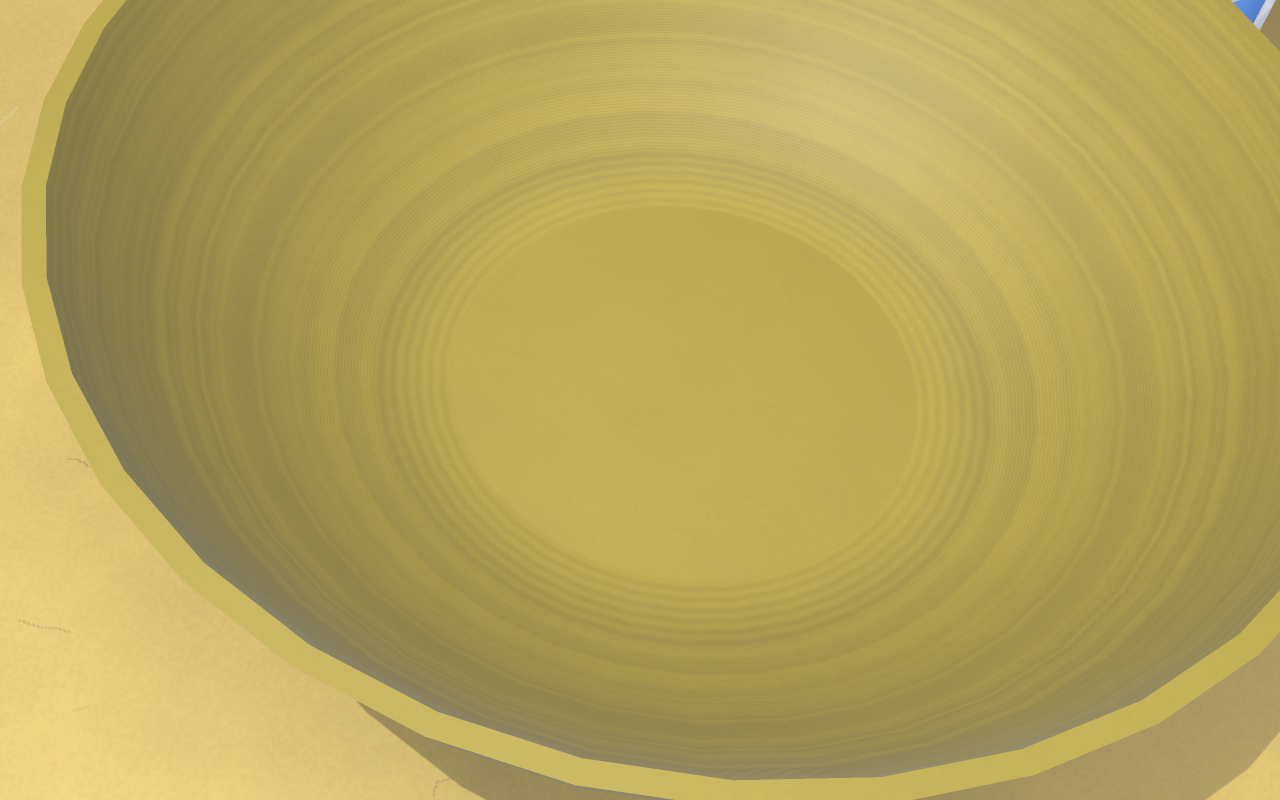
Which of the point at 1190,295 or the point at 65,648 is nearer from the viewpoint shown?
the point at 65,648

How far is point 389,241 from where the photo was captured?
254 mm

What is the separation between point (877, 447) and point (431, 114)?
3.83 inches

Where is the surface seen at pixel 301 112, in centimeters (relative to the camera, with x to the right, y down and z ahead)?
(-5.6, -4.8, 24.8)

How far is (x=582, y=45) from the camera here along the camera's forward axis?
275mm

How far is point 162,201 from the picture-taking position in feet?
0.72

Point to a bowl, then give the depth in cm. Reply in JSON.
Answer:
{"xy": [689, 365], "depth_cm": 25.1}

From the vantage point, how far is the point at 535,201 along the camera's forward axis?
268mm

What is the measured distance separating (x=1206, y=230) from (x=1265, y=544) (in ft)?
0.22

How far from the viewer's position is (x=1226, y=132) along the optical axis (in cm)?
23.8

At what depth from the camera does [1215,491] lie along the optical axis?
210 millimetres

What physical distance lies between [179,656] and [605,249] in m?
0.10

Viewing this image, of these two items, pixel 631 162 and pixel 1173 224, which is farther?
pixel 631 162

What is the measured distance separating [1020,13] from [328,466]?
143mm

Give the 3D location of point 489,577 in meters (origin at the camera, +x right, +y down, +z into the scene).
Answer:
(-0.022, 0.026, 0.221)

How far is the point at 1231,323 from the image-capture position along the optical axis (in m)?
0.23

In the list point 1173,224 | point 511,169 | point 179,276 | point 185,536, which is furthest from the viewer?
point 511,169

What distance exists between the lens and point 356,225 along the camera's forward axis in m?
0.25
